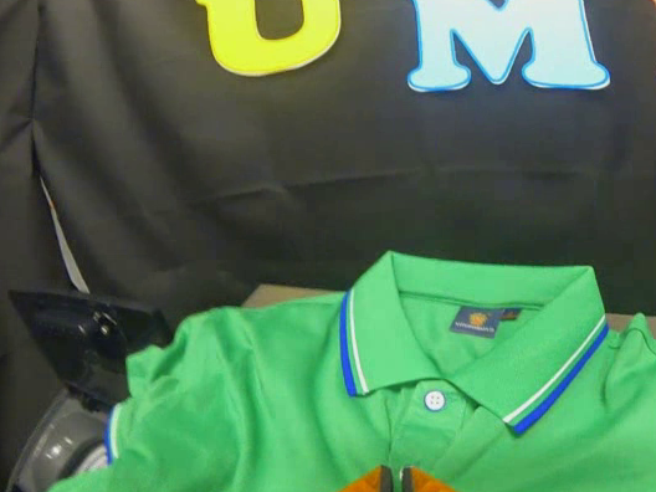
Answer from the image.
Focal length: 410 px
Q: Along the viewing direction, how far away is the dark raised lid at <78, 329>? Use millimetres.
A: 373 millimetres.
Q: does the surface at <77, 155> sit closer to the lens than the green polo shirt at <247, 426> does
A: Nope.
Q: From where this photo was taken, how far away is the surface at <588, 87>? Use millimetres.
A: 551 millimetres.
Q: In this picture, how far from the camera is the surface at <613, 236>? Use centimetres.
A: 63.7 centimetres.
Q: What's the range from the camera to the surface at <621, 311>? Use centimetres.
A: 68.3 centimetres.
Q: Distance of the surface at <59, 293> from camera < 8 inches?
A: Nope.
